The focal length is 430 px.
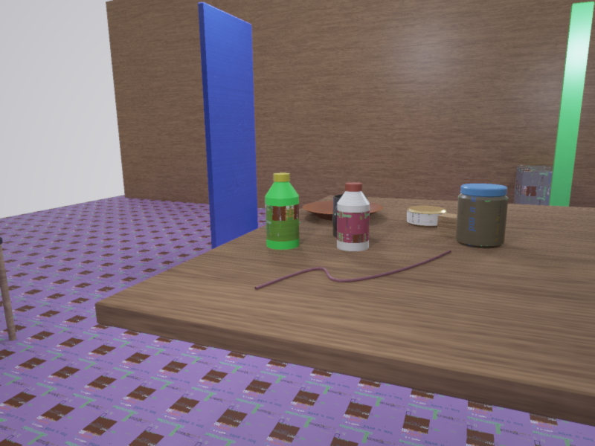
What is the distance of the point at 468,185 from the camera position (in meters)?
0.791

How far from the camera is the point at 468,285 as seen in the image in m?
0.588

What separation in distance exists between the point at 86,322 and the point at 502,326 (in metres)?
2.032

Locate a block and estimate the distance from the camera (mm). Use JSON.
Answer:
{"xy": [447, 224], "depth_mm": 854}

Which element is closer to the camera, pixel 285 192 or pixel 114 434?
pixel 285 192

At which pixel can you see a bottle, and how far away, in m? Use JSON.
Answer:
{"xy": [282, 214], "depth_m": 0.763}

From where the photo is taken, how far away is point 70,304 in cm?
226.8

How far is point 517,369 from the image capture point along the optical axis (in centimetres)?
38.2

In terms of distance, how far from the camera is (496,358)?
40.1 cm

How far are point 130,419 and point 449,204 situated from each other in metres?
1.177

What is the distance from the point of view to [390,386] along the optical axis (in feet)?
4.947

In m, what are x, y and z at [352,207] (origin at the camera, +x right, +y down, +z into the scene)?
(0.096, -0.028, 0.744)

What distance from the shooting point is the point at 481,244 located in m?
0.762

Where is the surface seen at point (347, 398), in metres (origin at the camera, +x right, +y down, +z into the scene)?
(0.169, 0.592, 1.444)

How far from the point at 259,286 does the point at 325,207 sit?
574mm

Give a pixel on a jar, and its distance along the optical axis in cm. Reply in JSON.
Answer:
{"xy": [481, 215], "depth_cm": 75.3}

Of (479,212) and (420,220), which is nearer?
(479,212)

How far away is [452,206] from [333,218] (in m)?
0.524

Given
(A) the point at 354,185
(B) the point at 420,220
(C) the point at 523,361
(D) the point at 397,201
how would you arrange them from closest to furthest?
(C) the point at 523,361, (A) the point at 354,185, (B) the point at 420,220, (D) the point at 397,201

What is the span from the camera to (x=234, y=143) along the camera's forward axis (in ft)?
7.865
